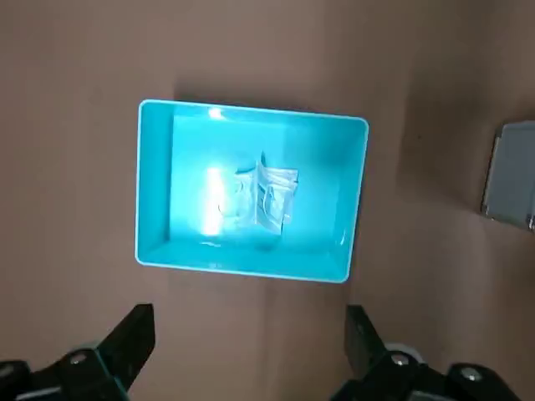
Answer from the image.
How far must the end effector move forward until its tips are level with the mask @ x=258, y=195? -> Roughly 0.412 metres.
Along the hand's up/down axis, how far is the mask @ x=258, y=195 from the gripper's pointing line? -> Up 0.015 metres.
